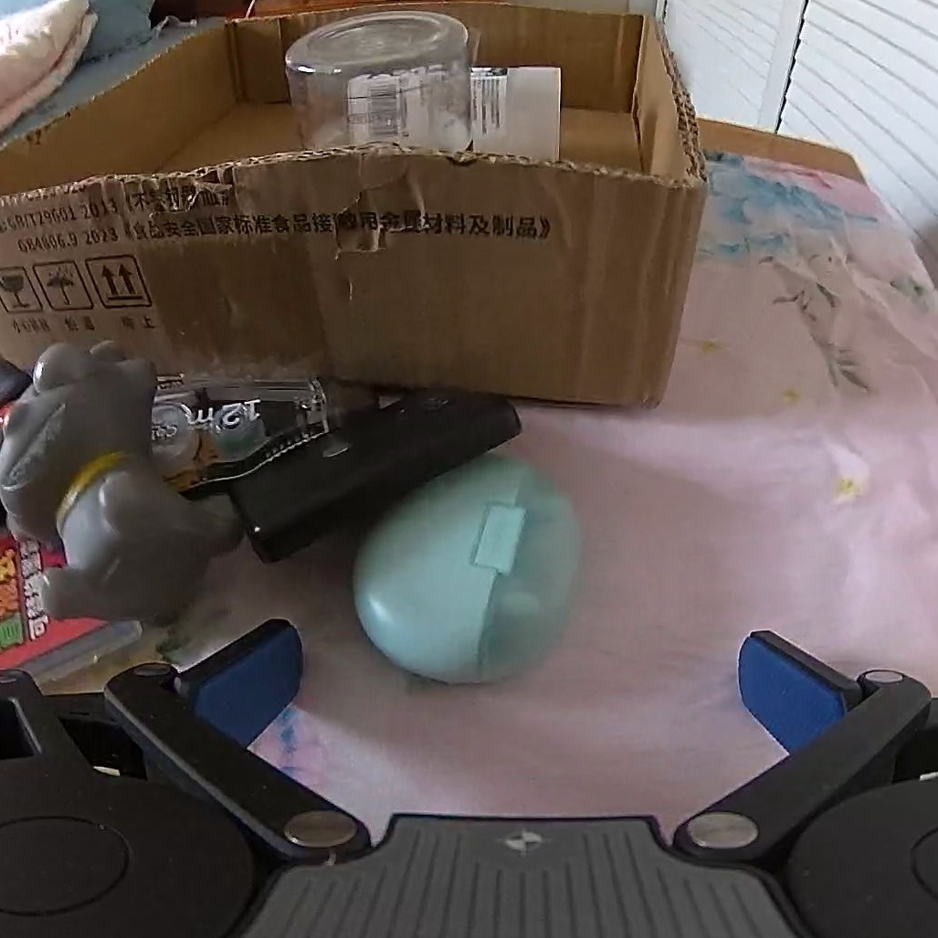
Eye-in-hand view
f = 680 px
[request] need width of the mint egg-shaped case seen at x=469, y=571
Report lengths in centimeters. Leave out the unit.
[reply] 5.3
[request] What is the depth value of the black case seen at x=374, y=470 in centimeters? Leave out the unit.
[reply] 14.7
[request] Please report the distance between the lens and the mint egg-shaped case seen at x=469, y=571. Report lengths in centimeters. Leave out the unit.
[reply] 14.1
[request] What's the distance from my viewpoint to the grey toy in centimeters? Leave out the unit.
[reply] 12.4
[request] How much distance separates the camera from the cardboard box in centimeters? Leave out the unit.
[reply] 16.3
